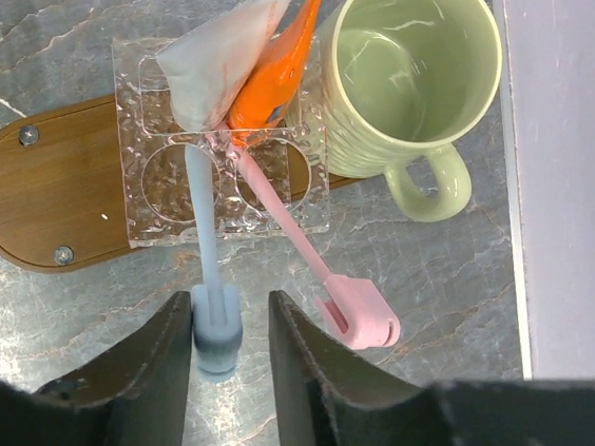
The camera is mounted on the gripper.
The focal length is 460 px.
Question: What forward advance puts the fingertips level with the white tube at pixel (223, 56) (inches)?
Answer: 2.6

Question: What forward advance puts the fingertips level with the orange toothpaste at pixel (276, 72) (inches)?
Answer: 3.4

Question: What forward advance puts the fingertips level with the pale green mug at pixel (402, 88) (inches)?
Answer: 7.7

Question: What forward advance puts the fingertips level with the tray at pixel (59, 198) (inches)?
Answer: 4.9

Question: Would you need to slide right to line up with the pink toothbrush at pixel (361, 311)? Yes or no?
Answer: yes

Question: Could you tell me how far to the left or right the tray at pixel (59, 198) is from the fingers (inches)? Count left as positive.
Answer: +4.3

